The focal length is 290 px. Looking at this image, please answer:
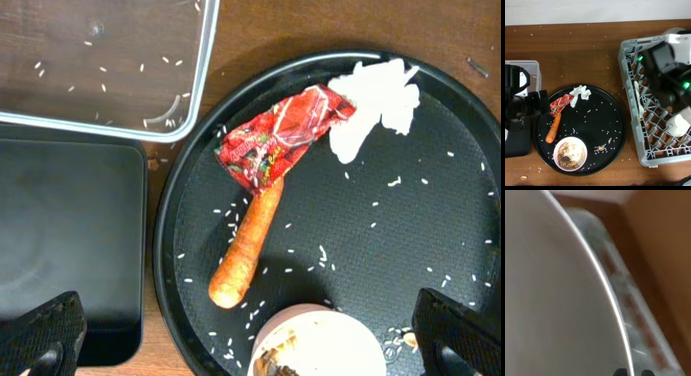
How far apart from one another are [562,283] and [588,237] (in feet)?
1.479

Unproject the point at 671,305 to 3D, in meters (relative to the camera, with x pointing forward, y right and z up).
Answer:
(0.672, 0.176, -0.053)

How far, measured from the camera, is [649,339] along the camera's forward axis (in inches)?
20.61

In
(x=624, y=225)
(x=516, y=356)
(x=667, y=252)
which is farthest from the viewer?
(x=624, y=225)

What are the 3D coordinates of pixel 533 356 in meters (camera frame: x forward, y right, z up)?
(0.132, -0.028, -0.033)

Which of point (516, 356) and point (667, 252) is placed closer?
point (516, 356)

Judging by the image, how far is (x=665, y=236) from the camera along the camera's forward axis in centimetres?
70.8

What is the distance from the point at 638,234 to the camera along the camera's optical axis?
78.2 cm

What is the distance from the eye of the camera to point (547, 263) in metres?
0.124

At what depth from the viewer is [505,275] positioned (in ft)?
0.435

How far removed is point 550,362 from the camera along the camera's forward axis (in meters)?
0.129

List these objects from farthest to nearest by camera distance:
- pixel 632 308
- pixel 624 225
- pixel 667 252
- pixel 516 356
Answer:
1. pixel 624 225
2. pixel 667 252
3. pixel 632 308
4. pixel 516 356

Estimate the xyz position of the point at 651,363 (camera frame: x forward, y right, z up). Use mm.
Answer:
(522, 98, -146)

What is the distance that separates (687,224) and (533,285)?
0.597 meters

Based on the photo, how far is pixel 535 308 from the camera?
0.426ft

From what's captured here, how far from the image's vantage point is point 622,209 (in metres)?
0.805

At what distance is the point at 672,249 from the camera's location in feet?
2.260

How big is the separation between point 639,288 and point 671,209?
0.211 m

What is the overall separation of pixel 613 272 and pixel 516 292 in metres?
0.433

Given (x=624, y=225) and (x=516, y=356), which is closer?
(x=516, y=356)

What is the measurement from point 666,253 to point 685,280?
91mm
